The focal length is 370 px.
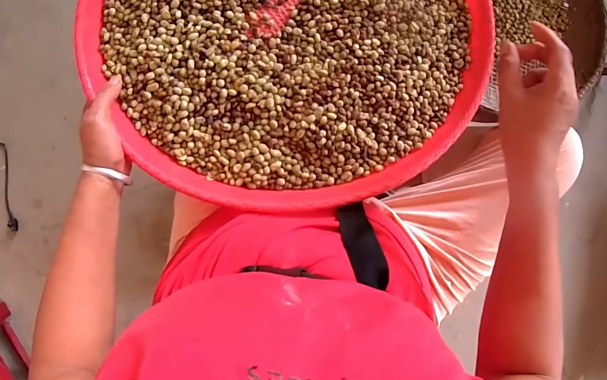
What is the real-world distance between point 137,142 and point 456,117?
0.36m

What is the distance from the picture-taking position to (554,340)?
25.8 centimetres

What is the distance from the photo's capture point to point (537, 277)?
271 mm

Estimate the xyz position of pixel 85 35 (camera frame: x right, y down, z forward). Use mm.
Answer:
(-243, -188, 337)

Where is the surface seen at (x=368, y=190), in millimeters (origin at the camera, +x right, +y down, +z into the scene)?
(68, 0, 388)

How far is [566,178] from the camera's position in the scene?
425mm

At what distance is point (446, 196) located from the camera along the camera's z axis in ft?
1.53

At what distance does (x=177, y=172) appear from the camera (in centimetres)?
38.2

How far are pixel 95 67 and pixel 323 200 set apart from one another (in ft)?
0.99

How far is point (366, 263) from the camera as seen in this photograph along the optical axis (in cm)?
32.1

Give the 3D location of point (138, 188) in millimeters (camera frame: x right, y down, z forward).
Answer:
(-404, -16, 844)

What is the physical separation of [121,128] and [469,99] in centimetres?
39.9

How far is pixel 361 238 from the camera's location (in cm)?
33.6

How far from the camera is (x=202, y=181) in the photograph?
0.39m

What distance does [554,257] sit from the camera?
272mm

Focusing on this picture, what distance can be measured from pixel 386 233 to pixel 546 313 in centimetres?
18.9

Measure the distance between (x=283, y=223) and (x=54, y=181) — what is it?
0.83 m
